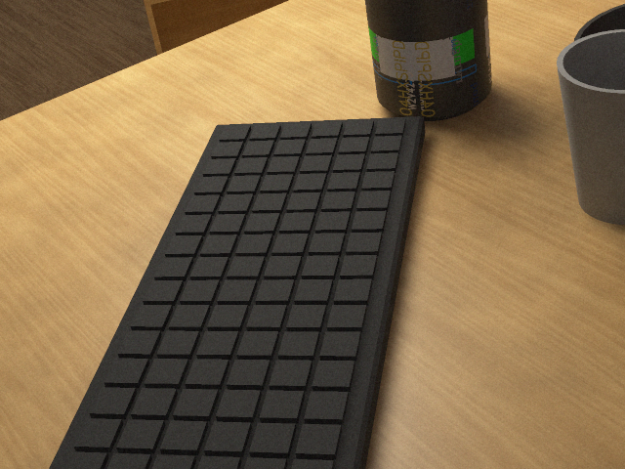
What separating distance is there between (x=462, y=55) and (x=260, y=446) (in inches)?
11.62

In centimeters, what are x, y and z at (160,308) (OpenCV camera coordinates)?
(-7.3, 3.5, 50.9)

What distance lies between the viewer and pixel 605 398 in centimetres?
44.2

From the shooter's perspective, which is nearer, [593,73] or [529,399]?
[529,399]

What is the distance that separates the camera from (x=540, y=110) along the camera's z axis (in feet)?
2.11

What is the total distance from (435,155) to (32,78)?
6.689 feet

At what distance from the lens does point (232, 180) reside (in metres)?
0.60

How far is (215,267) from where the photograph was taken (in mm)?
530

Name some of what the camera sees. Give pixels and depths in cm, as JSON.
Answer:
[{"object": "keyboard", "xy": [261, 306], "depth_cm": 49.9}]

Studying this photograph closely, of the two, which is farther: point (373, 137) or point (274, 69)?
point (274, 69)

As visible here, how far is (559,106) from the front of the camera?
643mm

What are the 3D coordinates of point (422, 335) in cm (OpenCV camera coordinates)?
(5.1, 4.7, 49.1)

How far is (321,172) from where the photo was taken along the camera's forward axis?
0.59 metres

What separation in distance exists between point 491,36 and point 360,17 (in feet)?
0.36

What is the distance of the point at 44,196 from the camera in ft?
2.12

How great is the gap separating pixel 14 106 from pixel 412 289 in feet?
6.65

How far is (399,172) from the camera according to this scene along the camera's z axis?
0.58 metres
